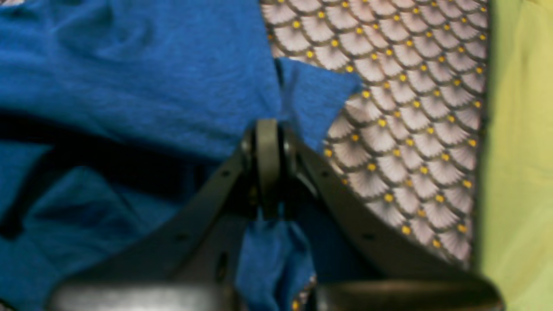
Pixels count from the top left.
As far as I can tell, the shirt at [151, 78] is 0.161 m from the camera.
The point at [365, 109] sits 0.208 m from the camera.
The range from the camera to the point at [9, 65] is 0.137 m.
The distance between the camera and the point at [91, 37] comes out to 0.155 m.
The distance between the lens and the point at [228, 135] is 0.158 m.
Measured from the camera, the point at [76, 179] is 0.137 m away.
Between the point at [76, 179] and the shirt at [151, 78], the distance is 0.077 m.
